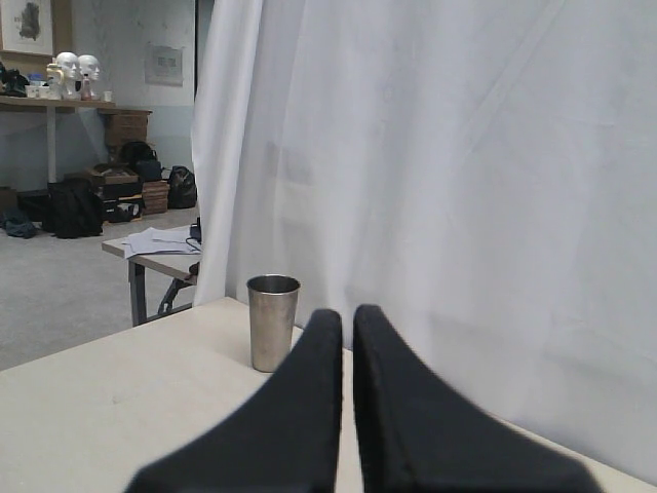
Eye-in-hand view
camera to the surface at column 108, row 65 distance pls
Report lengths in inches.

Roughly 164 inches.

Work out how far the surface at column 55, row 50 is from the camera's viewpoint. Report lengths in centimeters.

The surface at column 55, row 50 sits about 384 centimeters away.

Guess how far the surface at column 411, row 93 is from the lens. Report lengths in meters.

0.80 meters.

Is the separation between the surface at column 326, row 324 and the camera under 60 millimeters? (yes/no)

no

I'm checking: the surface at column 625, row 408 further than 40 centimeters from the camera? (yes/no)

yes

